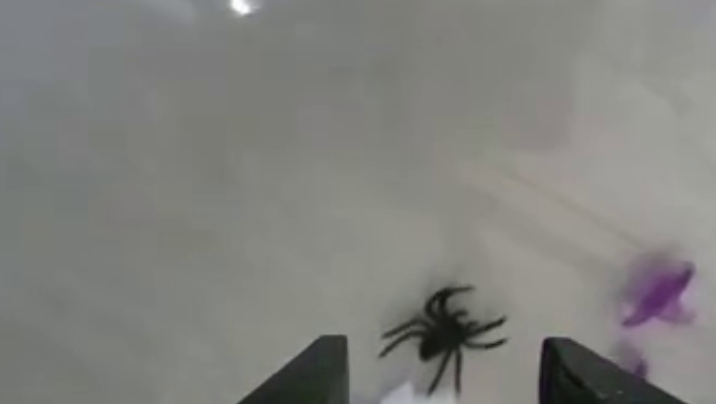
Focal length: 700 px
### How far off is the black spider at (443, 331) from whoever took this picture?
19.5 centimetres

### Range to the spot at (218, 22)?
17.1 centimetres

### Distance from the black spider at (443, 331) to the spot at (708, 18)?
10.4 centimetres

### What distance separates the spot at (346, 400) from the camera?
9.3 centimetres

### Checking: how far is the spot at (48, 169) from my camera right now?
18.2 centimetres

